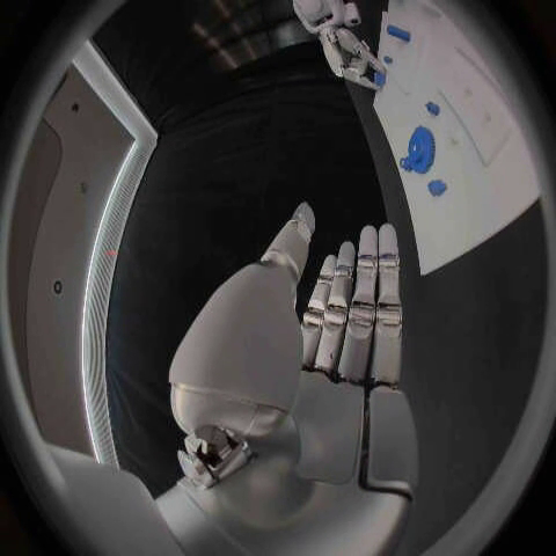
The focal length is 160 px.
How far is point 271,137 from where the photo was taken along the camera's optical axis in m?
0.81

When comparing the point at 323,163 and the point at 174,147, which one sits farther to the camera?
the point at 174,147

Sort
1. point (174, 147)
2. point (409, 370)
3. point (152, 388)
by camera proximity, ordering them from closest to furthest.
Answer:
point (409, 370) < point (152, 388) < point (174, 147)

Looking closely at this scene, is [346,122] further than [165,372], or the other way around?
[346,122]

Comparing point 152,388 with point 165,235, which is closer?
point 152,388

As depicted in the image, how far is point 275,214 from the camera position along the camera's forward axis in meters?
0.67

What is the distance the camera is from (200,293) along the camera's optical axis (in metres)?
0.65

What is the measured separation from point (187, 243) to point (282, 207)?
1.656ft

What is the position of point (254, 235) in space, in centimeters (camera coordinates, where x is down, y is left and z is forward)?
(-14.1, 11.7, 66.8)

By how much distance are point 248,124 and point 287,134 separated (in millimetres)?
327

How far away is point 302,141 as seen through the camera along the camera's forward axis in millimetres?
752

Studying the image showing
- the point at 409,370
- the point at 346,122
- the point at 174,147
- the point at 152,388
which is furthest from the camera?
the point at 174,147

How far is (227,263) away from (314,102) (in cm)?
105.5

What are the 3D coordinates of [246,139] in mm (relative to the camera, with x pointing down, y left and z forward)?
(-686, 222, 843)

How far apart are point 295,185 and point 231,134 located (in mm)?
632

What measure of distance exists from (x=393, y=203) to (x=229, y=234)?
63.2 cm

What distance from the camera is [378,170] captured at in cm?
34.3

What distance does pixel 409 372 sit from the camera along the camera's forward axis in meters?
0.22

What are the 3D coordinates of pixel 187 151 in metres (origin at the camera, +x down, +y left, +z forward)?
(-0.776, 0.731, 0.956)

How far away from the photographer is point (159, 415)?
0.53 m

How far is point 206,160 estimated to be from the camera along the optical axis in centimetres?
87.1

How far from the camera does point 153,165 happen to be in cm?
103.3

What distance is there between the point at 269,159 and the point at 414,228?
2.487ft
